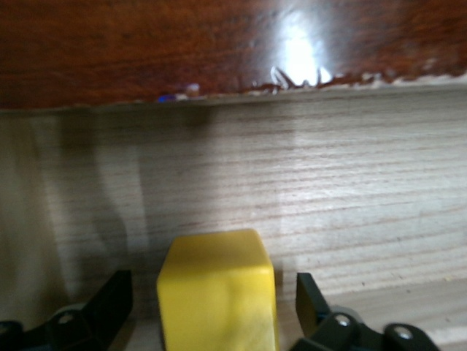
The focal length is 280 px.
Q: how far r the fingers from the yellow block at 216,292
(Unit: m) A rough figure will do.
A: 0.05 m
